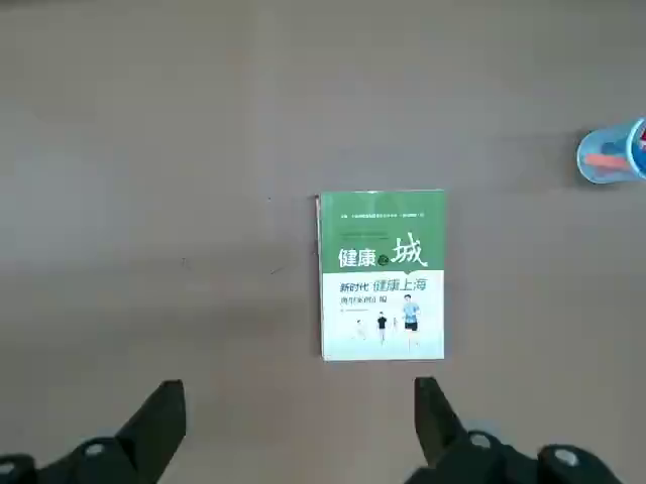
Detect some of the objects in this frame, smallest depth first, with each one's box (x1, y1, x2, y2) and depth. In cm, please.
- blue pen holder: [576, 118, 646, 184]; 52.7 cm
- green and white book: [317, 191, 445, 360]; 54.9 cm
- orange marker: [585, 154, 632, 171]; 56.3 cm

